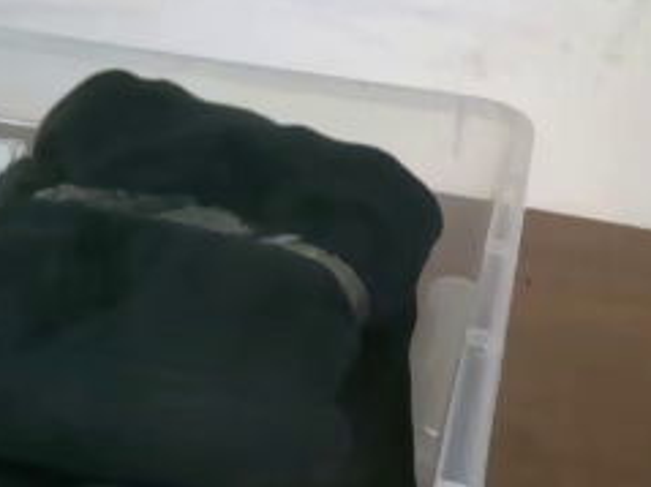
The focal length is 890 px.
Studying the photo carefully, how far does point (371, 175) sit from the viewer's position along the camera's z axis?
0.923ft

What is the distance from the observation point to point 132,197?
10.06 inches

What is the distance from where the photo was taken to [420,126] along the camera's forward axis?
0.382m

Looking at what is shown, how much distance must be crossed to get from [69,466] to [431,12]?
1.519 ft

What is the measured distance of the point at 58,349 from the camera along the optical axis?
197 mm

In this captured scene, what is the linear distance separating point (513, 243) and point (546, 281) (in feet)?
0.891

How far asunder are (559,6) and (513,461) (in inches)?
12.63

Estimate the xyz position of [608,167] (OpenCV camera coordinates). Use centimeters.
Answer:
(19.9, -5.3, 59.8)

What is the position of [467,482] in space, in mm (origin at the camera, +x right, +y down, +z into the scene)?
(28, 47, 168)

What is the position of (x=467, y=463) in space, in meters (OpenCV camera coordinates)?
(0.029, 0.044, 0.173)

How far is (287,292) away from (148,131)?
0.088 meters

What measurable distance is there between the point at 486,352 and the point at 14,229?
0.388ft

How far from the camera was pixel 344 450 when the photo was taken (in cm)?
19.5

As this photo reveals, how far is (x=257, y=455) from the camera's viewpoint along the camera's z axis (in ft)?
0.614

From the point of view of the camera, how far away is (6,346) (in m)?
0.198

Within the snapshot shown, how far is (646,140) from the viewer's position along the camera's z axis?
1.910 ft

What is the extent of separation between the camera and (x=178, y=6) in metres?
0.640

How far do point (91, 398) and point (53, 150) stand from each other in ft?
0.362
